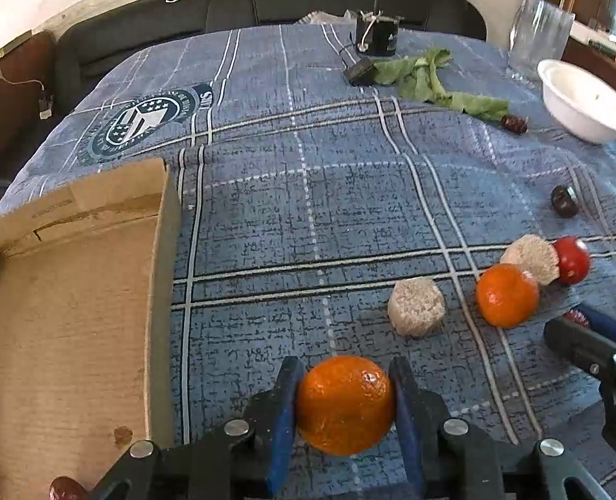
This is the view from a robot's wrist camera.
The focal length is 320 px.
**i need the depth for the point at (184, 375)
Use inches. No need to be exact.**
5 in

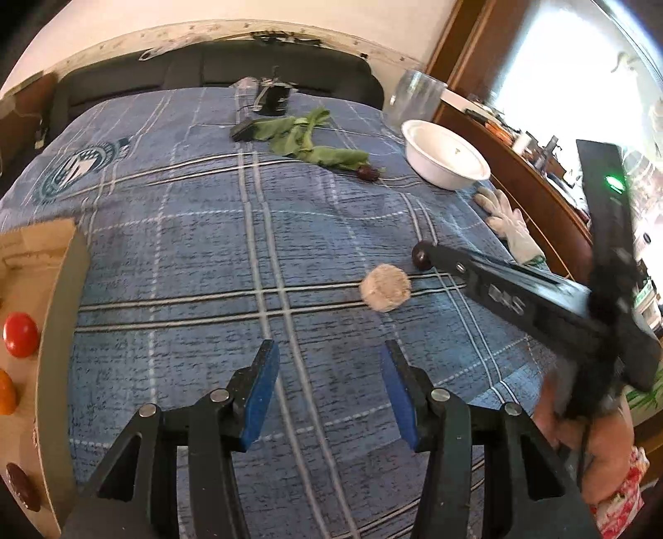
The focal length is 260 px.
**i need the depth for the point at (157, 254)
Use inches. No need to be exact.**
6 in

